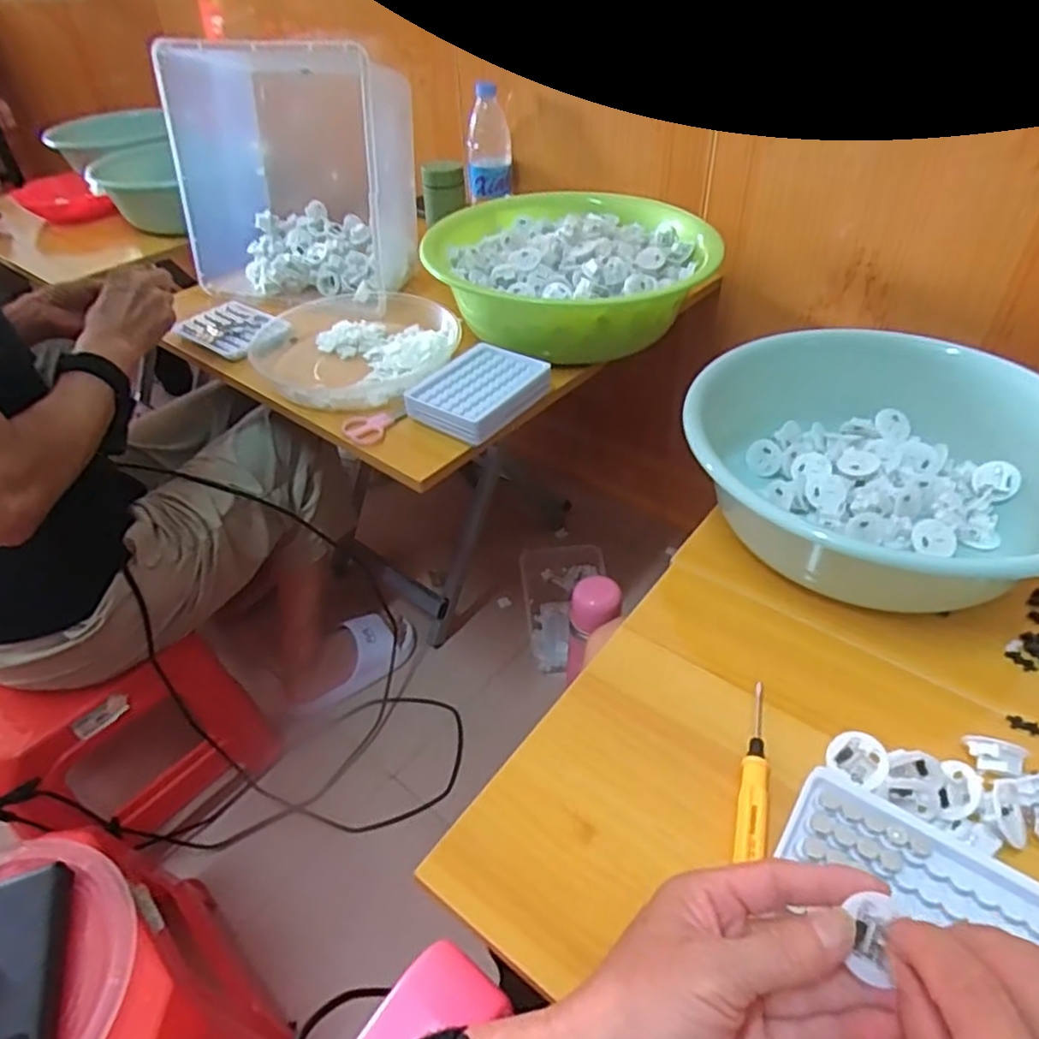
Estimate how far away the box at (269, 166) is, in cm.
79.8
